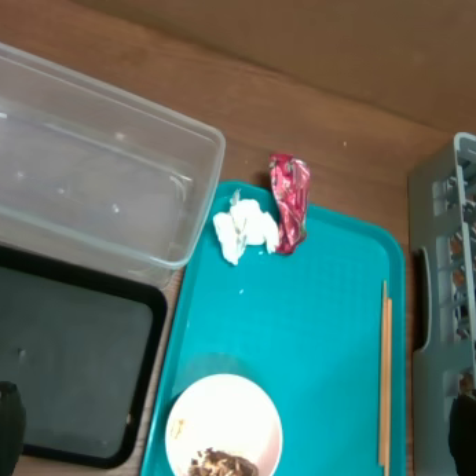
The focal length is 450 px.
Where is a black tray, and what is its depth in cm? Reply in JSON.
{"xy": [15, 317], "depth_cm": 46.8}
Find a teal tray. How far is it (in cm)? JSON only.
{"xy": [279, 314], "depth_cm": 56.5}
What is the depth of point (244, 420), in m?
0.48
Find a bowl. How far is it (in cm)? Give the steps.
Location: (224, 418)
Opposite edges: (165, 434), (282, 434)
Size in the image = 282 - 165 = 117 px
True size: about 12.2 cm
Depth = focal length * true size / size in the image = 450 * 12.2 / 117 = 46.9 cm
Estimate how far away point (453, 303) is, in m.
0.57
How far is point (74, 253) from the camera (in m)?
0.46
